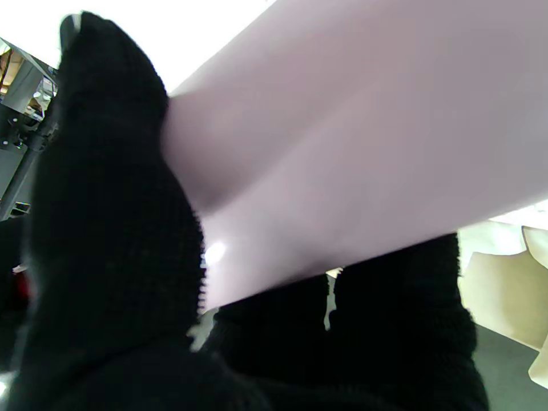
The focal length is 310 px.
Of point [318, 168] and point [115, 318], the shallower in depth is point [115, 318].
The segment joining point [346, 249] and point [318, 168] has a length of 26 mm.
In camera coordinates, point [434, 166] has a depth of 68 mm.
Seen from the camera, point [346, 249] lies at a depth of 85 mm.
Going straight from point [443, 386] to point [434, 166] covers 62 mm.
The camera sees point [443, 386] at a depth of 83 mm.
